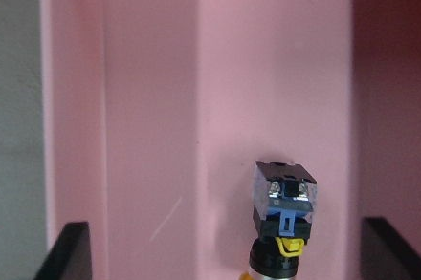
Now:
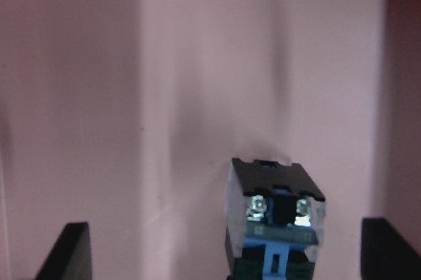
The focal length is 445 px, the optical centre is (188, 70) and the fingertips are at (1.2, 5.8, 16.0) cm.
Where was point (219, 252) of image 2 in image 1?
[248, 224]
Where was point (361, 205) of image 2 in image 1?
[341, 191]
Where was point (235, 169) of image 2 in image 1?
[259, 167]
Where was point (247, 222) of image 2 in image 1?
[269, 197]
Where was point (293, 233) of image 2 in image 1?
[297, 204]
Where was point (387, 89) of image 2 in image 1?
[356, 116]
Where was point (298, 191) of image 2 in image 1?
[299, 178]
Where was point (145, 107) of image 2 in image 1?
[200, 128]
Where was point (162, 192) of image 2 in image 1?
[210, 184]
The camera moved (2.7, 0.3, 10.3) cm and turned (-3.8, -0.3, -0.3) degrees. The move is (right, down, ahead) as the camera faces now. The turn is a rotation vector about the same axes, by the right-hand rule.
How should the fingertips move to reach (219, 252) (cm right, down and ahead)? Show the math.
In image 1: (248, 224)
Lens distortion: small
With the camera's turn undone = (248, 224) rotated by (3.8, 0.3, 0.3) degrees = (248, 192)
Disparity in y = 192 - 252 = -60 px
Pixels from centre = 192 - 70 = 122 px
Depth = (focal length × move down - pixels from centre × move ahead) / disparity = (445 × 0.3 - 122 × 10.3) / (-60) = (133.5 - 1256.6) / (-60) = -1123.1 / (-60) = 18.7 cm
Right of the camera = (x - centre x) × depth / focal length = (219 - 188) × 18.7 / 445 = 1.3 cm
Down from the camera = (y - centre y) × depth / focal length = (252 - 70) × 18.7 / 445 = 7.6 cm
Offset = (right, down, depth) - fingertips = (1.3, 7.6, 18.7) - (1.2, 5.8, 16.0) = (0.1, 1.8, 2.7) cm
Between the fingers? no
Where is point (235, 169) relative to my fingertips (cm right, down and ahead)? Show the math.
In image 1: (259, 167)
Lens distortion: small
With the camera's turn undone = (259, 167) rotated by (3.8, 0.3, 0.3) degrees = (260, 137)
Disparity in y = 137 - 169 = -32 px
Pixels from centre = 137 - 70 = 67 px
Depth = (focal length × move down - pixels from centre × move ahead) / disparity = (445 × 0.3 - 67 × 10.3) / (-32) = (133.5 - 690.1) / (-32) = -556.6 / (-32) = 17.4 cm
Right of the camera = (x - centre x) × depth / focal length = (235 - 188) × 17.4 / 445 = 1.8 cm
Down from the camera = (y - centre y) × depth / focal length = (169 - 70) × 17.4 / 445 = 3.9 cm
Offset = (right, down, depth) - fingertips = (1.8, 3.9, 17.4) - (1.2, 5.8, 16.0) = (0.6, -1.9, 1.4) cm
Between the fingers? no
